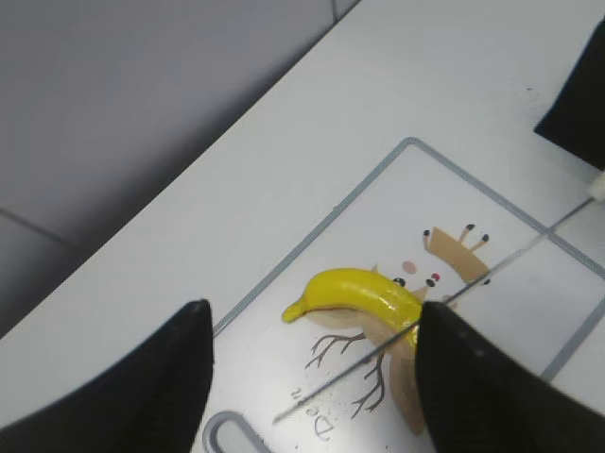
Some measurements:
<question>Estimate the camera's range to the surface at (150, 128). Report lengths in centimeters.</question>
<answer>46.7</answer>
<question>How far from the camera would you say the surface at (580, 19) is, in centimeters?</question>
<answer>47.2</answer>
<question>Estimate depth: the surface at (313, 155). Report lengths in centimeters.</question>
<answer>46.2</answer>
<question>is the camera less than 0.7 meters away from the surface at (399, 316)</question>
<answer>yes</answer>
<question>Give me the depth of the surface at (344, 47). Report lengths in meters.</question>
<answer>0.502</answer>
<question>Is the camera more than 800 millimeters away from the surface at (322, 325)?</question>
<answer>no</answer>
